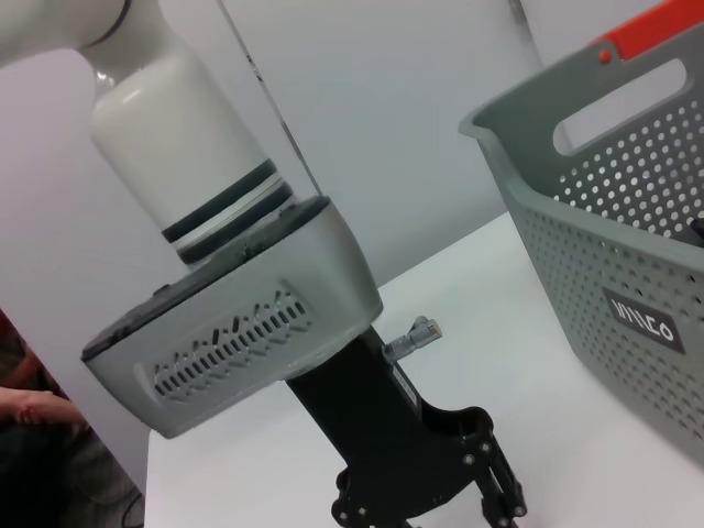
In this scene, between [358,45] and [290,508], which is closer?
[290,508]

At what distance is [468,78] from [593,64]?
33.4 centimetres

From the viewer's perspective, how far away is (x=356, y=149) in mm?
793

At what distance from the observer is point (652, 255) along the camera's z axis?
0.880 feet

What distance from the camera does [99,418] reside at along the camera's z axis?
87.0cm

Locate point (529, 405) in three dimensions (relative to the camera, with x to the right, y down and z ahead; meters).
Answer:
(0.120, 0.096, 0.469)

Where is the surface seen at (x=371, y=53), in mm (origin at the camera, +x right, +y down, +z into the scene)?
(14, -243, 758)

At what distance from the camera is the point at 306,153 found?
78.3cm

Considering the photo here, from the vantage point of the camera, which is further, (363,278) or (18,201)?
(18,201)

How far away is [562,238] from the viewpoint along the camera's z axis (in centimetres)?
36.0

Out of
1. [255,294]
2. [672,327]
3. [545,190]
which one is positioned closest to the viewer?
[255,294]

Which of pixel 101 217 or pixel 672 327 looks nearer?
pixel 672 327

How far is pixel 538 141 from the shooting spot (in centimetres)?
46.5

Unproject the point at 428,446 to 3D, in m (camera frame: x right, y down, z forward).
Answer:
(0.032, 0.082, 0.306)

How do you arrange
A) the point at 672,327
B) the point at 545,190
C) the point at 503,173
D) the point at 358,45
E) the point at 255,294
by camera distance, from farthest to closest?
the point at 358,45 > the point at 545,190 > the point at 503,173 > the point at 672,327 > the point at 255,294

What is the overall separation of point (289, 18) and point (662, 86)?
399mm

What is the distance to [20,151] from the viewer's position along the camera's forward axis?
0.73m

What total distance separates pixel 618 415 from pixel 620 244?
174mm

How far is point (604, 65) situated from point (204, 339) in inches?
13.78

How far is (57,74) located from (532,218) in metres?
0.56

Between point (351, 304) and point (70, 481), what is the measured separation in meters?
2.36

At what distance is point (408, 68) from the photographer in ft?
2.53

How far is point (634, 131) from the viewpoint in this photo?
0.48 metres
